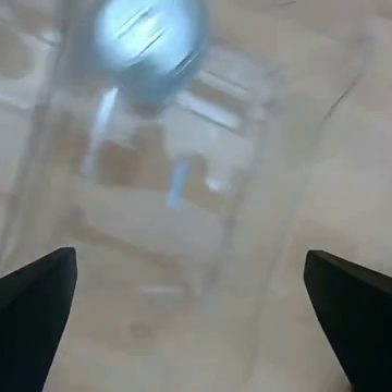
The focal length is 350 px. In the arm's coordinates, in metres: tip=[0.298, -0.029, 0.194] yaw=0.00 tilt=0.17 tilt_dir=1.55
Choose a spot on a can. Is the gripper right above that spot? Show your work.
Can: at (143, 34)
Going straight down, the gripper lands at: (169, 176)
Offset right in the picture ≈ -0.018 m
Offset up in the picture ≈ 0.085 m
Picture right, in the arm's axes = (cos(yaw), sin(yaw)) = (cos(0.00), sin(0.00)) = (1.000, 0.000)
Picture up, in the arm's axes = (-sin(yaw), cos(yaw)) = (0.000, 1.000)
Move = offset right · picture right + offset up · picture up = -0.018 · (1.000, 0.000) + 0.085 · (0.000, 1.000) = (-0.018, 0.085) m
Goal = tip + move = (0.298, -0.029) + (-0.018, 0.085) = (0.280, 0.056) m
Length of the move = √((-0.018)² + 0.085²) = 0.087 m
Lined up (within 0.02 m)? 0.087 ≥ 0.02, so no
